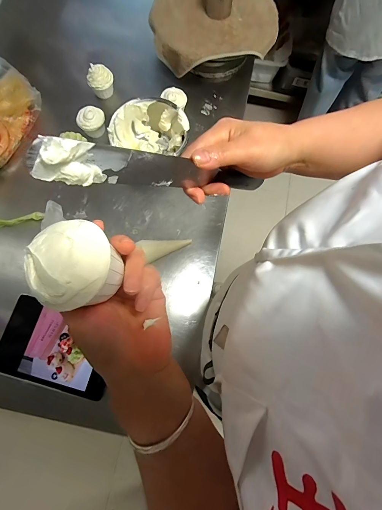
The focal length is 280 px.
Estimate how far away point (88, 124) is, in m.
0.655
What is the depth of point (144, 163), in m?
0.241
